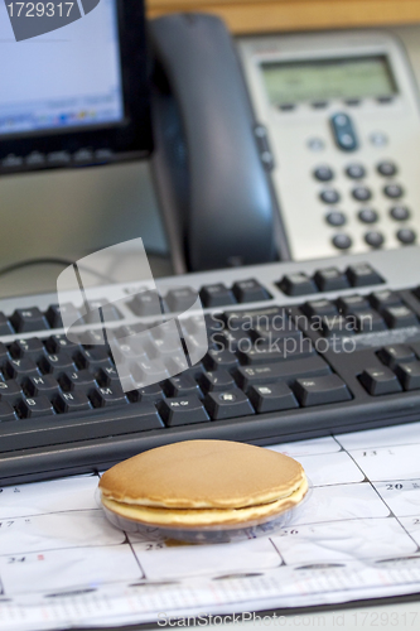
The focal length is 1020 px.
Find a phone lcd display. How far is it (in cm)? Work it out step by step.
Location: (328, 80)
Edge pixels: (265, 82), (392, 76)
Span in the image = √((392 - 265)² + (82 - 76)²) = 127 px
True span ≈ 9.2 cm
Distance from the camera = focal length · true span / span in the image = 1020 · 9.2 / 127 = 73.9 cm
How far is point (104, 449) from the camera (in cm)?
47.4
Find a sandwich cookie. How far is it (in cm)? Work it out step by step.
Location: (203, 483)
Edge pixels: (100, 489), (307, 481)
Span in the image = √((307 - 100)² + (489 - 481)²) = 207 px
True span ≈ 8.7 cm
Distance from the camera = focal length · true span / span in the image = 1020 · 8.7 / 207 = 42.9 cm
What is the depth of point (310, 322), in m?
0.554
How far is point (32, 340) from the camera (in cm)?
52.2
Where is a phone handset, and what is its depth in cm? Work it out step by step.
Location: (207, 148)
Edge pixels: (184, 14), (230, 264)
Span in the image = √((230 - 184)² + (264 - 14)²) = 254 px
True span ≈ 16.4 cm
Distance from the camera = focal length · true span / span in the image = 1020 · 16.4 / 254 = 65.9 cm
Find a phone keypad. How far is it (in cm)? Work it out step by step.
Location: (362, 197)
Edge pixels: (315, 165), (415, 240)
Span in the image = √((415 - 315)² + (240 - 165)²) = 125 px
True span ≈ 8.5 cm
Distance from the camera = focal length · true span / span in the image = 1020 · 8.5 / 125 = 69.4 cm
